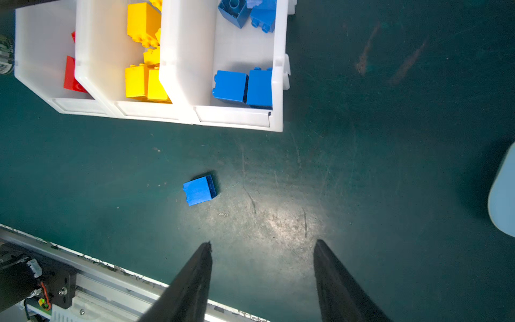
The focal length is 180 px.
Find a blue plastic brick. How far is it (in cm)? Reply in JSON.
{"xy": [199, 189], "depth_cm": 25.6}
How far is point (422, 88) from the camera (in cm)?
20.6
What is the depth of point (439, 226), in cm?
20.6
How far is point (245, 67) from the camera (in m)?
0.248
